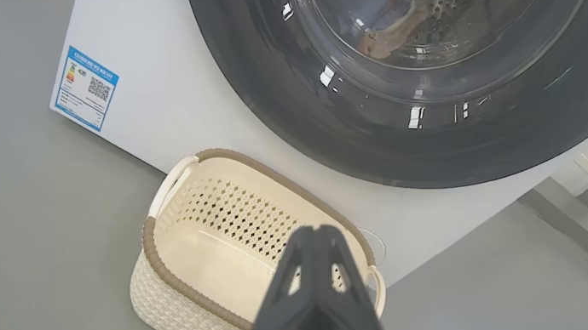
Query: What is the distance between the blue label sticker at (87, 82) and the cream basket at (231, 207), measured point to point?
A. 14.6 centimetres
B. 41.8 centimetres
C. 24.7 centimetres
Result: C
